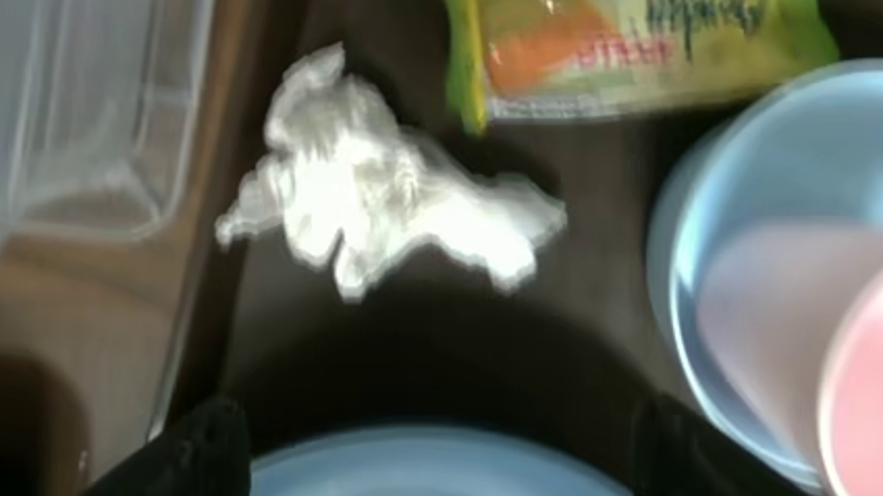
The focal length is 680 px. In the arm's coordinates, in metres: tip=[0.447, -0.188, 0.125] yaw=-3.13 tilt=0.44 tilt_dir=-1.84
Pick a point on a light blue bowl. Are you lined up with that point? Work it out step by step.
Light blue bowl: pixel (877, 146)
Spot straight below the gripper: (379, 278)
Offset right in the picture: about 0.158 m
Offset up in the picture: about 0.045 m
Picture right, in the arm's axes = (cos(yaw), sin(yaw)) = (cos(-3.13), sin(-3.13)) = (-1.000, -0.012)
Picture up, in the arm's axes = (-sin(yaw), cos(yaw)) = (0.012, -1.000)
Move = offset right * picture right + offset up * picture up = 0.158 * (-1.000, -0.012) + 0.045 * (0.012, -1.000) = (-0.157, -0.047) m
New position = tip + move = (0.447, -0.188) + (-0.157, -0.047) = (0.290, -0.235) m
Length of the move = sqrt((-0.157)^2 + (-0.047)^2) = 0.164 m
Lined up (within 0.02 m)? 0.164 >= 0.02, so no
